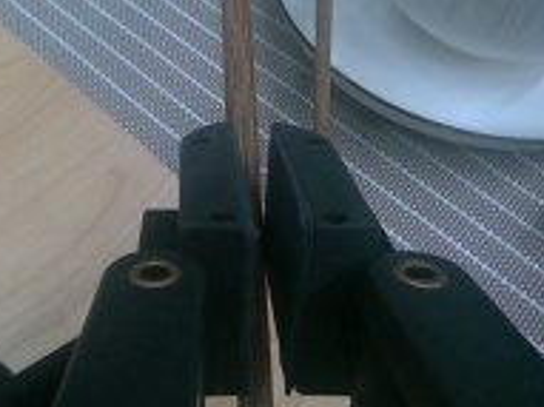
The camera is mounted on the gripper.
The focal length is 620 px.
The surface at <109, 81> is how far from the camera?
25.6 cm
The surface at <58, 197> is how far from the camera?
22.8 cm
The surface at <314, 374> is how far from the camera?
8.5 cm
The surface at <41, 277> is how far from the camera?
21.3 cm
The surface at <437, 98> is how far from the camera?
25.7 cm
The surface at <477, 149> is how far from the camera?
25.7 cm
